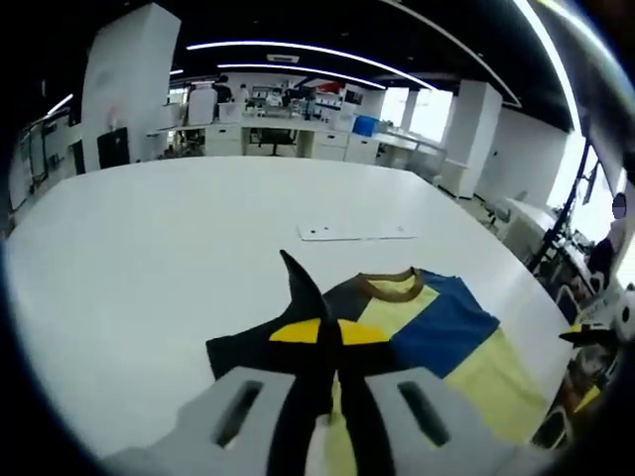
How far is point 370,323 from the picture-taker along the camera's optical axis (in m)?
0.28

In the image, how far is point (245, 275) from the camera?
0.32 metres

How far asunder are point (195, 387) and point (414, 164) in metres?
2.87

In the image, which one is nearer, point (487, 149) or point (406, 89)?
point (487, 149)

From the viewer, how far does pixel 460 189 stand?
3.65m

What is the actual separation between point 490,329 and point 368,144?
2.38 meters

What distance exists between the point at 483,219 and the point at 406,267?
11.885 feet

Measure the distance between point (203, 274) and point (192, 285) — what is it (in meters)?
0.03

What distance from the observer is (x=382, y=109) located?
5.93 m

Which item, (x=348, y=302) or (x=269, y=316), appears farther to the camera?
(x=348, y=302)

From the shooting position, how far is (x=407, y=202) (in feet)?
2.28

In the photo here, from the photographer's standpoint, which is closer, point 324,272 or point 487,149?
point 324,272

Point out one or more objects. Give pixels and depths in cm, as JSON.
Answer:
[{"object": "flat white sheet", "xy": [356, 231], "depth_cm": 47.9}, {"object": "round white table", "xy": [149, 238], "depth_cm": 32.3}]

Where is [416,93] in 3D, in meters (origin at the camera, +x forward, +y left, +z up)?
(5.089, -2.810, 4.463)

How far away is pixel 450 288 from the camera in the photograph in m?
0.36

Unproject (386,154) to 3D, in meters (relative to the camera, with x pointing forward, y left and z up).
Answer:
(3.035, -0.929, 1.269)

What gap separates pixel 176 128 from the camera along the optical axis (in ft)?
4.87

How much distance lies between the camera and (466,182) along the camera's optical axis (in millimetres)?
3603
